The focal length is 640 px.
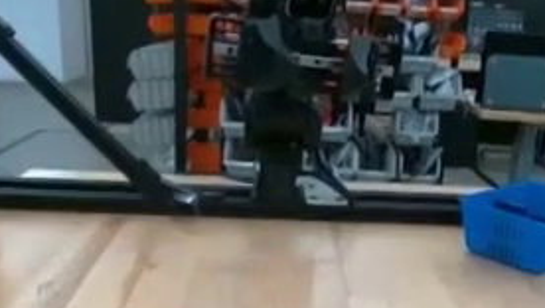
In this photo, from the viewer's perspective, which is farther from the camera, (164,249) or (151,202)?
(151,202)

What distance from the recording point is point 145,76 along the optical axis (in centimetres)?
292.3

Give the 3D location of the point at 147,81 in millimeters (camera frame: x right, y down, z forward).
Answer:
(-552, -310, 2930)

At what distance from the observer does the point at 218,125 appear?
283.0 cm

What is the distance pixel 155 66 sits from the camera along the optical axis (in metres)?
2.892

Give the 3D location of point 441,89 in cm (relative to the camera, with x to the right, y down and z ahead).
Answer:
(60.6, -22.5, 230.4)

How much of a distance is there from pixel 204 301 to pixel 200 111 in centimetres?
234.1

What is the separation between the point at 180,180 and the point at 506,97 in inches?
65.81

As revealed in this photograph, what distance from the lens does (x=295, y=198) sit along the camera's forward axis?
0.760 meters

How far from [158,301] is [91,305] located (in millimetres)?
54

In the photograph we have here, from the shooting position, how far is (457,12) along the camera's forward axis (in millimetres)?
2283

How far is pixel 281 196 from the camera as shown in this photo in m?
0.760

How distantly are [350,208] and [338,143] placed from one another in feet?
5.347

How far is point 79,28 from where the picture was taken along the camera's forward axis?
16.510 ft

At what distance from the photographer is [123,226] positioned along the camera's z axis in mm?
719

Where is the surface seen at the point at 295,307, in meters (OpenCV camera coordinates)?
(0.020, 0.130, 0.531)

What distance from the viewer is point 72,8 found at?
5.010 metres

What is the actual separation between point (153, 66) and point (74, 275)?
2.386 m

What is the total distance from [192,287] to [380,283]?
6.86 inches
